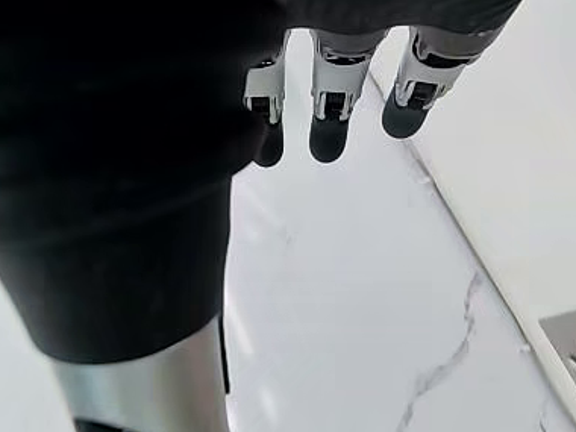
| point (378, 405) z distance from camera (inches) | 20 |
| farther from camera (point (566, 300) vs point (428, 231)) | point (428, 231) |
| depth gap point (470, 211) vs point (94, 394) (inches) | 15 |
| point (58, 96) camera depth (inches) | 2 |
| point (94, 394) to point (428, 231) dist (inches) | 21 |
